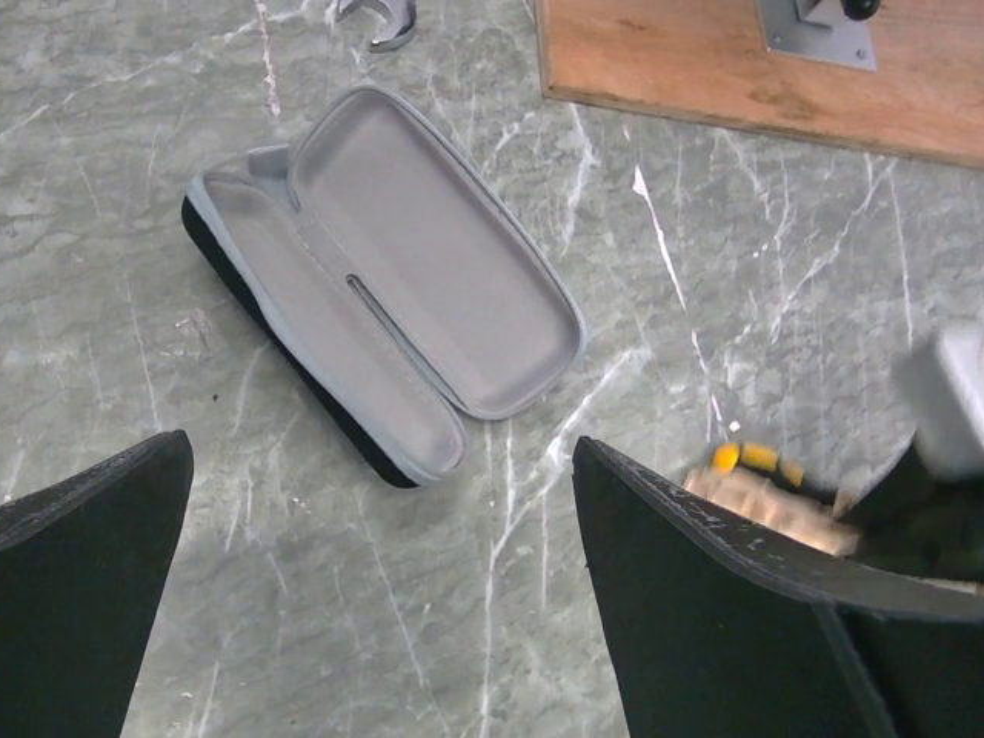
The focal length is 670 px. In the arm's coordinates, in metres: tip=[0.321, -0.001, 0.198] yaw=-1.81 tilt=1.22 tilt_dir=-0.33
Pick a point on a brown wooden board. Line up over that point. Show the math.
Brown wooden board: at (674, 60)
Where the gripper would land: (305, 525)
Error right in the picture ~ 0.228 m
Error up in the picture ~ 0.315 m
Picture right, in the arm's axes = (cos(yaw), sin(yaw)) = (cos(-1.81), sin(-1.81)) = (-0.237, -0.972)
Picture up, in the arm's axes = (-sin(yaw), cos(yaw)) = (0.972, -0.237)
Move = error right * picture right + error up * picture up = 0.228 * (-0.237, -0.972) + 0.315 * (0.972, -0.237) = (0.252, -0.296) m
Target = tip + move = (0.321, -0.001) + (0.252, -0.296) = (0.573, -0.297) m
Length of the move = sqrt(0.252**2 + (-0.296)**2) = 0.389 m
Lined up before the move (within 0.02 m)? 0.389 >= 0.02, so no
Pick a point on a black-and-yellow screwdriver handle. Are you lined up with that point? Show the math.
Black-and-yellow screwdriver handle: at (751, 457)
Where the gripper would land: (305, 525)
Error right in the picture ~ 0.240 m
Error up in the picture ~ 0.043 m
Picture right, in the arm's axes = (cos(yaw), sin(yaw)) = (cos(-1.81), sin(-1.81)) = (-0.237, -0.972)
Picture up, in the arm's axes = (-sin(yaw), cos(yaw)) = (0.972, -0.237)
Move = error right * picture right + error up * picture up = 0.240 * (-0.237, -0.972) + 0.043 * (0.972, -0.237) = (-0.015, -0.243) m
Target = tip + move = (0.321, -0.001) + (-0.015, -0.243) = (0.306, -0.244) m
Length of the move = sqrt((-0.015)**2 + (-0.243)**2) = 0.243 m
Lined up (within 0.02 m)? 0.243 >= 0.02, so no
